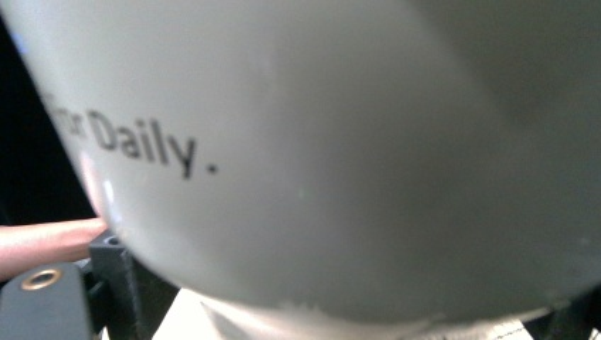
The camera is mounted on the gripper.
What's the camera depth reading for the point at x=75, y=228? Tell me briefly. -> Roughly 0.365m from the viewpoint.
camera to the point at x=87, y=231 distance pls
Tell me briefly. -> Depth: 0.366m.
how far away is the point at x=92, y=225 from the camera in this shot
Tell me briefly. -> Estimated at 0.370m.
How far is it from the point at x=75, y=228 over to the point at x=87, y=231? Answer in a sentence. -> I get 0.013m.
distance camera the point at x=71, y=244
Tell me briefly. -> Around 0.359m.
